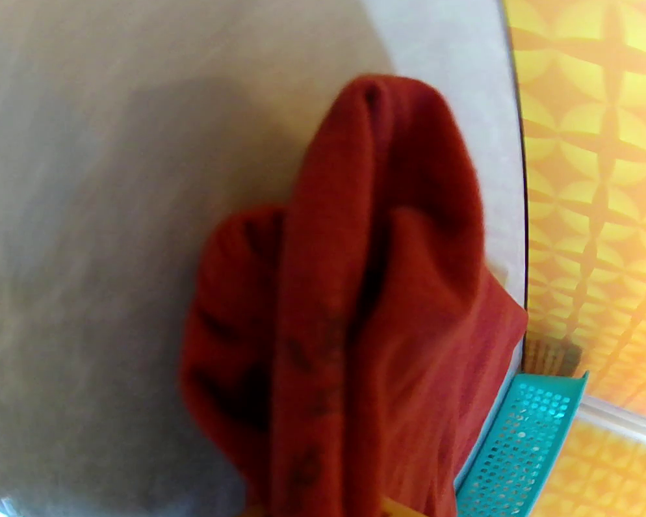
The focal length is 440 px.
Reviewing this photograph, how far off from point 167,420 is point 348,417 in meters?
0.042

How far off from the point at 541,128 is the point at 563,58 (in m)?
0.065

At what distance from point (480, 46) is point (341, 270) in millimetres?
154

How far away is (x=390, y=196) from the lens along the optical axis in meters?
0.098

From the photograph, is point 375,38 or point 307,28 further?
point 375,38

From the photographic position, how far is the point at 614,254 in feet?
1.041

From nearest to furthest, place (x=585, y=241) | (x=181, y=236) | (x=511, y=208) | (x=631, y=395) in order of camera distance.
(x=181, y=236) < (x=511, y=208) < (x=585, y=241) < (x=631, y=395)

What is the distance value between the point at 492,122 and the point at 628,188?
14.5 cm

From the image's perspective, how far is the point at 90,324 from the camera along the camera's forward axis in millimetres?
64

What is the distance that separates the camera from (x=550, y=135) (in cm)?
25.8

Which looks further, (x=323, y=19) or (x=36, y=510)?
(x=323, y=19)

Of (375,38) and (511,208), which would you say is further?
(511,208)

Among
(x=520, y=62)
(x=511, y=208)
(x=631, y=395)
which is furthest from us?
(x=631, y=395)

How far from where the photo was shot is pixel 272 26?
0.078m

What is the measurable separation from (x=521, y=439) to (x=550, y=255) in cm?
26.8

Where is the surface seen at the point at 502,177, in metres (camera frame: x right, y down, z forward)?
(0.105, -0.048, 0.236)

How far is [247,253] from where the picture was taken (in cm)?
7.9

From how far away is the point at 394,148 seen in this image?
98mm

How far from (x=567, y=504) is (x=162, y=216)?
2.729 ft

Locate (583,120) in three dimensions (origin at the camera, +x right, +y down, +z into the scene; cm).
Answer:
(16.7, -9.0, 22.9)

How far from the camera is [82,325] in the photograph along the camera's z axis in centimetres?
6.3

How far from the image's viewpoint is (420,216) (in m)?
0.095

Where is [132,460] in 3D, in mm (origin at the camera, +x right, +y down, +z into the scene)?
(-40, 42, 77)
